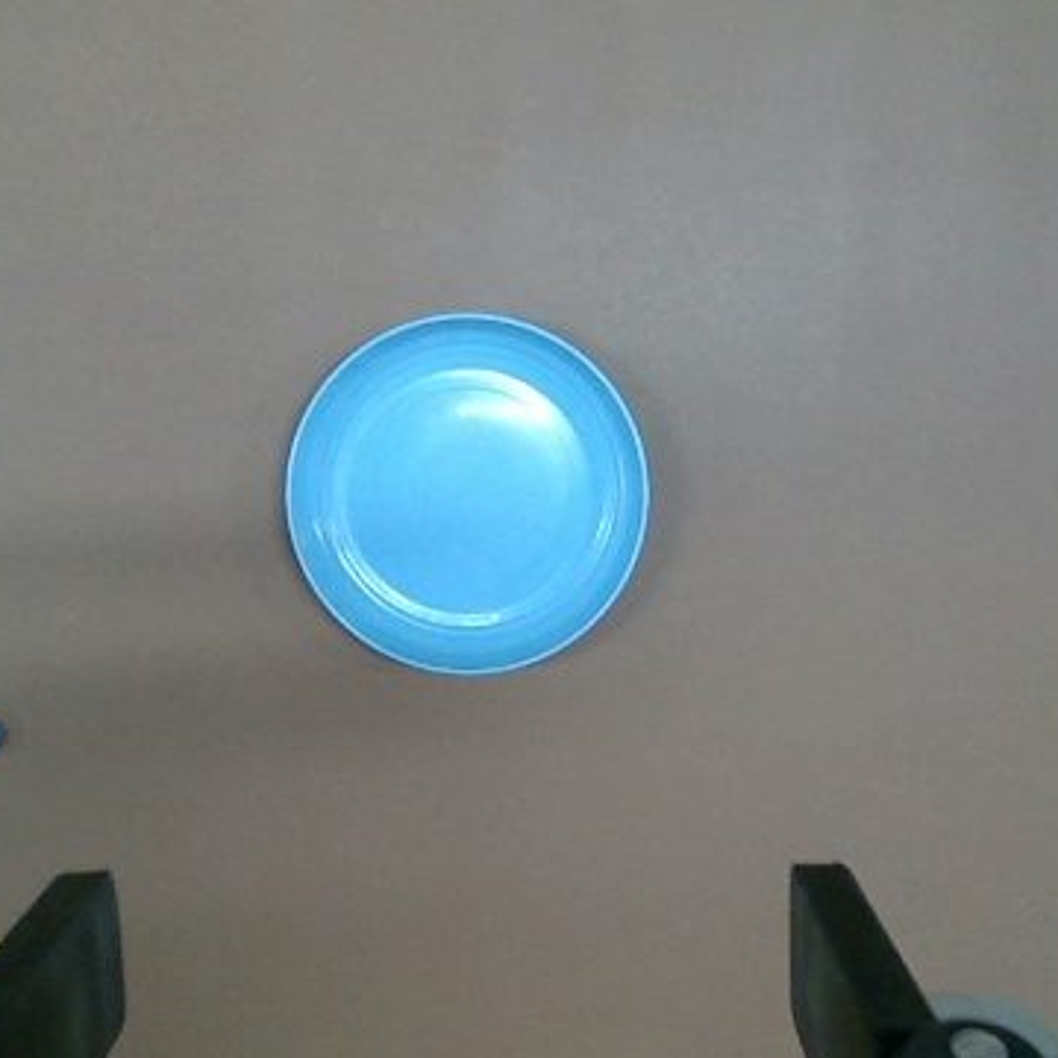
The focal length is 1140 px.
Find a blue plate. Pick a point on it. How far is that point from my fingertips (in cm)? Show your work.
Where the fingertips would meet: at (457, 883), depth: about 16.4 cm
Blue plate: at (471, 477), depth: about 63.7 cm
Forward = object depth - fingertip depth = 63.7 - 16.4 = 47.3 cm
Right of the fingertips: about -2.3 cm
Down from the fingertips: about -5.5 cm
Straight-line distance = sqrt(forward^2 + right^2 + down^2) = sqrt(47.3^2 + (-2.3)^2 + (-5.5)^2) = 47.7 cm
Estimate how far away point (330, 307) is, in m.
0.631
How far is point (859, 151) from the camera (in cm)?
63.0
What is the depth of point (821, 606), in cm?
65.1
